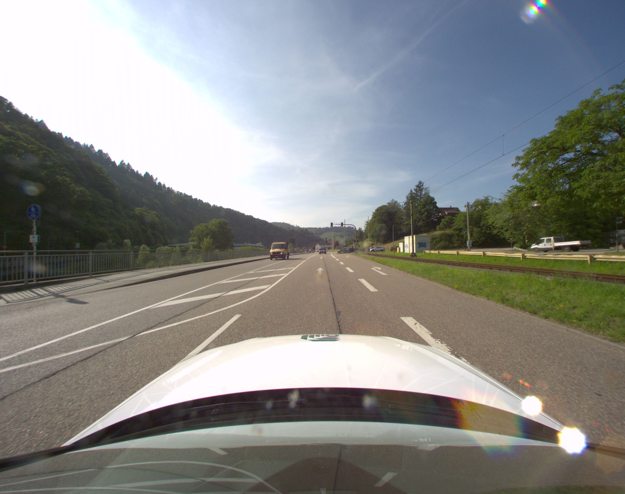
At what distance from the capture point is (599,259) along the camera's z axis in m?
11.8

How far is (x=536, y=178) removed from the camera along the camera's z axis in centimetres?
1825

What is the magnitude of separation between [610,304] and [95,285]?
47.7ft

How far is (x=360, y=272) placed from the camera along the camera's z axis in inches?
511

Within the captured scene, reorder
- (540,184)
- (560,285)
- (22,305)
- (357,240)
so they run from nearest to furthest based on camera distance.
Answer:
1. (560,285)
2. (22,305)
3. (540,184)
4. (357,240)

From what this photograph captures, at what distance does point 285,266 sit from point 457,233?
70.8 m

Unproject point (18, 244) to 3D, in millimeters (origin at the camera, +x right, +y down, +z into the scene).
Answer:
(-64796, -134, 50715)

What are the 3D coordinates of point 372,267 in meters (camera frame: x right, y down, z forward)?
(3.72, 1.45, 15.48)

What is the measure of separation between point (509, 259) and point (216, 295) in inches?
774

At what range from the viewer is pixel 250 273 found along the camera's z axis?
44.4 ft

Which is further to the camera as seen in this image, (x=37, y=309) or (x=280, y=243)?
(x=280, y=243)

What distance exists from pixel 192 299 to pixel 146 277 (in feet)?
20.8

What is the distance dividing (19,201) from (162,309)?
79698 millimetres

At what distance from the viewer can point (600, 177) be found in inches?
618

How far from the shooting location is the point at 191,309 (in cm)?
572

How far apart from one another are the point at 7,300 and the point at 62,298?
1531 mm

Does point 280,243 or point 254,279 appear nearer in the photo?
point 254,279

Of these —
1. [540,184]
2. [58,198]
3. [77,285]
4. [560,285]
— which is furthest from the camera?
[58,198]

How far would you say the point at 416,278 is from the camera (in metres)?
10.0

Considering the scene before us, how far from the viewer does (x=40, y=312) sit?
5608 mm

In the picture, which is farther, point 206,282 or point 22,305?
point 206,282

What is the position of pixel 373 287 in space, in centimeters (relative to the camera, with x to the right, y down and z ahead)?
(203, 148, 836)

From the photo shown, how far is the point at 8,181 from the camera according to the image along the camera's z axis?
53.9m
